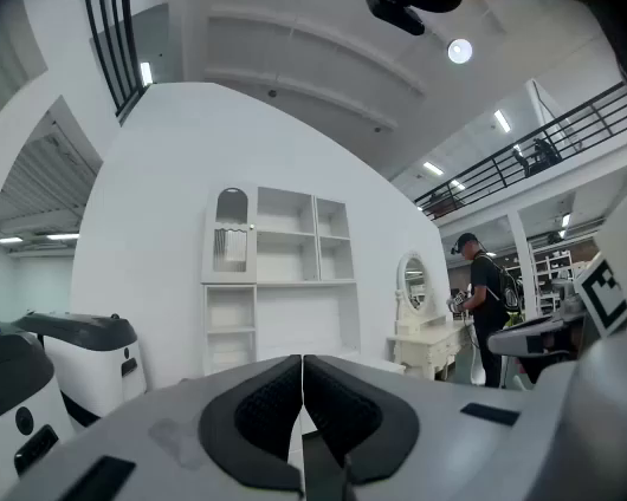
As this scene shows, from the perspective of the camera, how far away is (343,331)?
1285mm

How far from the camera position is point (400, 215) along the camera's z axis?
6.627 ft

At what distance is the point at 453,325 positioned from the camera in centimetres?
147.5

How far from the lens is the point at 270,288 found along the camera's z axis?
3.919 ft

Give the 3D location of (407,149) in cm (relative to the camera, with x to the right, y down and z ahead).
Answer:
(273.7, -295.7, 464.0)

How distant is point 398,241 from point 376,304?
75.3 cm

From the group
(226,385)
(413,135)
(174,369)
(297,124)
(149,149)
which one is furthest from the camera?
(413,135)

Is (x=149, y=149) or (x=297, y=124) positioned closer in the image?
(x=149, y=149)

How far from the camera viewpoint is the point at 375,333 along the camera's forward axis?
144.1 centimetres

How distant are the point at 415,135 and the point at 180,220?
5750 millimetres

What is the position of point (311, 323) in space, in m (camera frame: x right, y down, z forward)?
(-0.008, 0.534, 1.245)

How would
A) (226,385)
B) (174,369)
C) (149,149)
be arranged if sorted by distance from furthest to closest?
(149,149) → (174,369) → (226,385)

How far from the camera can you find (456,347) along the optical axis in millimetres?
1224

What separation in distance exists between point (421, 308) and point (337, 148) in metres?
1.970

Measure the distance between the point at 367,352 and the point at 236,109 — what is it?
2.665 meters

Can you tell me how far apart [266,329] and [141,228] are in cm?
113.2

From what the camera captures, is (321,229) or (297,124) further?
(297,124)

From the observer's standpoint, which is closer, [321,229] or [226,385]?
[226,385]

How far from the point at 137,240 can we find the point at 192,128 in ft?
3.693

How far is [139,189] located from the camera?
971 millimetres

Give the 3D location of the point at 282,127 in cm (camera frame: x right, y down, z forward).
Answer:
(-30.1, -129.5, 167.1)

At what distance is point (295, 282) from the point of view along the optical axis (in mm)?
1031

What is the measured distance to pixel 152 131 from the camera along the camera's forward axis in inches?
43.81
